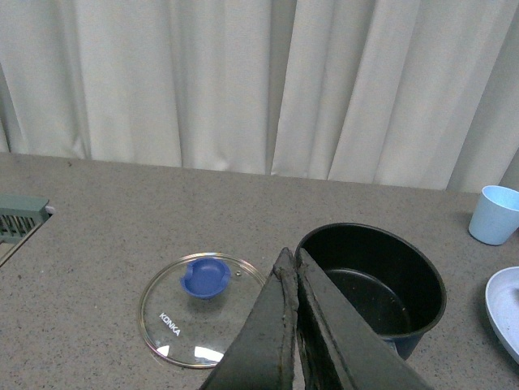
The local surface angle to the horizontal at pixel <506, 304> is 7°.
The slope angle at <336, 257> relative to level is 87°.
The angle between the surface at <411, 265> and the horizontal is 87°.
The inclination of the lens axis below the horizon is 33°.
